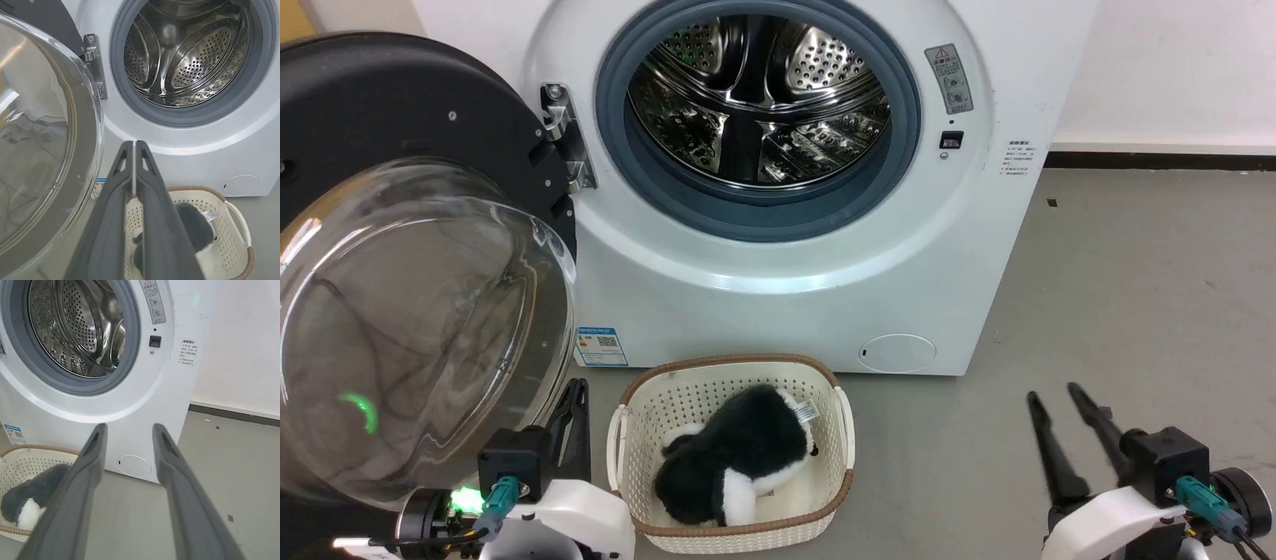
Find the distance between pixel x=19, y=340 and the camera. Answer: 46.3 centimeters.
Pixel x=118, y=453 — depth? Answer: 60.6 centimeters, roughly.
Let me know the depth of pixel x=276, y=402. Answer: Maybe 92.5 centimeters.
Using depth, how far is pixel x=131, y=551 from pixel x=249, y=517? Answer: Somewhere around 38.5 centimeters.
